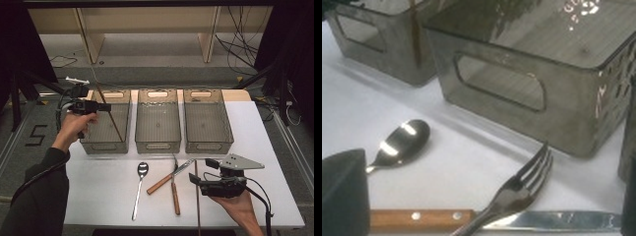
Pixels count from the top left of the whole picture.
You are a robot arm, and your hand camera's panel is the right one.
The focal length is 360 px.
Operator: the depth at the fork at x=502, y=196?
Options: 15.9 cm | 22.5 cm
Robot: 22.5 cm
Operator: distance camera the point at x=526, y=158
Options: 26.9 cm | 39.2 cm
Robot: 26.9 cm
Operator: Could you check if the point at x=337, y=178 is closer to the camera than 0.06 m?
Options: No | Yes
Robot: No
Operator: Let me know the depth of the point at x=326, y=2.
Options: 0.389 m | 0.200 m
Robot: 0.389 m
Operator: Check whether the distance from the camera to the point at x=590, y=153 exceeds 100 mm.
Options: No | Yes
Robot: Yes
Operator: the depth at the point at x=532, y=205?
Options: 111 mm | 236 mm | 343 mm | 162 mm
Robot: 236 mm
